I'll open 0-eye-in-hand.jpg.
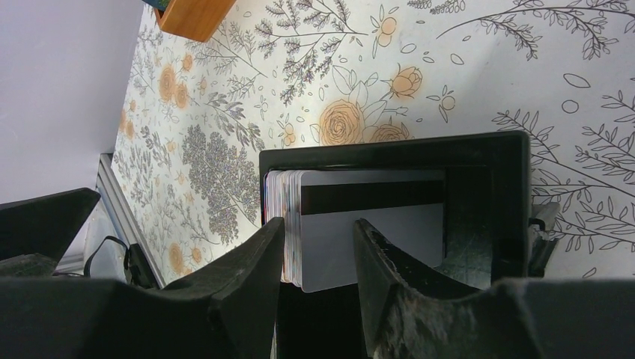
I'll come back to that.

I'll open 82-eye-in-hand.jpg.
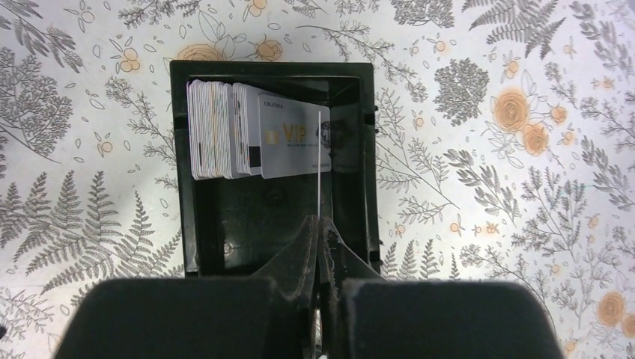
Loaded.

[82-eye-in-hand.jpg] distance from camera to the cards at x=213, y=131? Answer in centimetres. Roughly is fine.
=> 18
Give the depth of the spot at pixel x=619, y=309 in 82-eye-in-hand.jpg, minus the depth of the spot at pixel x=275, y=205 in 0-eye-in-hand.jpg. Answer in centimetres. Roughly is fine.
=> 21
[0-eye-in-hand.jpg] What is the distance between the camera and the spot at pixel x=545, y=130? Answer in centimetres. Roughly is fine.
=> 15
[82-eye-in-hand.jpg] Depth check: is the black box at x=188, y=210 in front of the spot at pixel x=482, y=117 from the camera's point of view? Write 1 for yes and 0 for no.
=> 1
